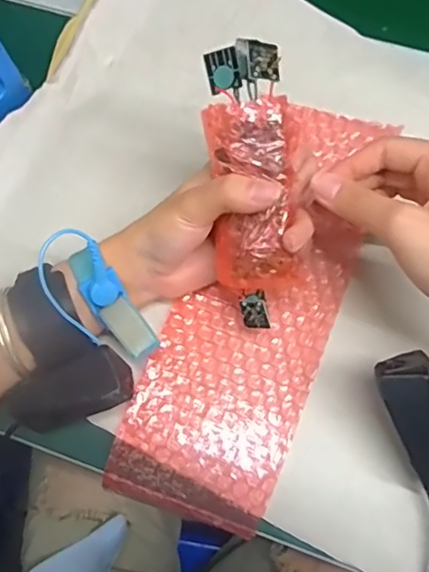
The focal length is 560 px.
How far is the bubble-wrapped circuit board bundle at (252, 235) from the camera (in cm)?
29.3
